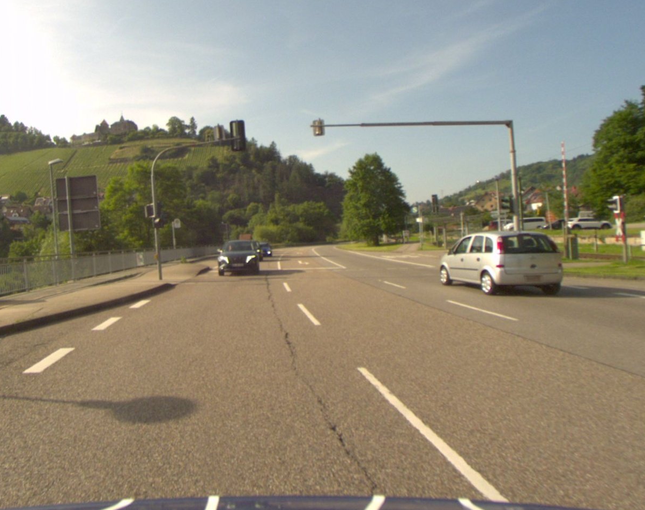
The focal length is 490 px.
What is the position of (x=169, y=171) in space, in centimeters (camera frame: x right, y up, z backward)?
(-1505, 812, -4525)

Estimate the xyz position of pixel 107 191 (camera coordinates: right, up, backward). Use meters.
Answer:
(-21.73, 6.46, -45.56)

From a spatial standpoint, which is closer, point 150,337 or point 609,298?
point 150,337

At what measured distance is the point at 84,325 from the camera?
9.53 meters

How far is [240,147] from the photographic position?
20653 mm

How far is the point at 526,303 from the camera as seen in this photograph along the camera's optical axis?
37.9ft

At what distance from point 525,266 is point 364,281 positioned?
17.4ft

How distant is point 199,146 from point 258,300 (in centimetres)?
1046

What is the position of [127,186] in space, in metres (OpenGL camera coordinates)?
(-19.52, 6.81, -45.59)

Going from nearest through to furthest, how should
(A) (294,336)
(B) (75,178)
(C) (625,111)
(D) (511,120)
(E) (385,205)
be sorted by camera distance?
(A) (294,336), (B) (75,178), (D) (511,120), (E) (385,205), (C) (625,111)

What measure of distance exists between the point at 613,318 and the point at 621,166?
8399 centimetres

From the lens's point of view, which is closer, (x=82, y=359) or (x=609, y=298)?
(x=82, y=359)

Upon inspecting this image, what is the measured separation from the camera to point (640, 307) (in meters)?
11.2

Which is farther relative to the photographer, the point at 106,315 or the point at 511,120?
the point at 511,120

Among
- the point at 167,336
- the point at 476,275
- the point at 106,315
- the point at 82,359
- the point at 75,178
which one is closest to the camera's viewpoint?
the point at 82,359

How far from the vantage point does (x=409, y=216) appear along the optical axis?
8320cm

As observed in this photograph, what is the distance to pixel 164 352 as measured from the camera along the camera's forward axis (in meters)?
7.28

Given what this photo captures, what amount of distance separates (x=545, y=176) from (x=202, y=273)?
7362 centimetres

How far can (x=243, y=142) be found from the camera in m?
20.6

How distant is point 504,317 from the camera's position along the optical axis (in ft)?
32.5

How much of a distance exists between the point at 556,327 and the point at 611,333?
2.31 feet

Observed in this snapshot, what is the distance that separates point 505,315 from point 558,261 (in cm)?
283

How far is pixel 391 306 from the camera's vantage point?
36.5ft
